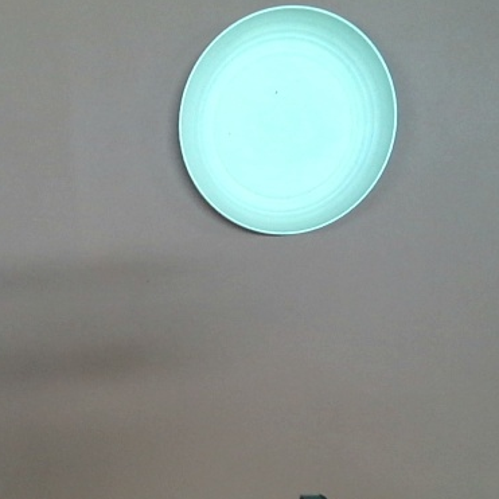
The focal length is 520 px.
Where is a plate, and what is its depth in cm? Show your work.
Location: (287, 123)
Edges: (179, 119), (396, 119)
Apparent size = 396 − 179 = 217 px
Physical size ≈ 22.4 cm
Depth = focal length × physical size ÷ apparent size = 520 × 22.4 ÷ 217 = 53.7 cm
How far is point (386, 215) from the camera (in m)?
0.578
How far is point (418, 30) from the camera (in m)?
0.532
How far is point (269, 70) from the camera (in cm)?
54.1
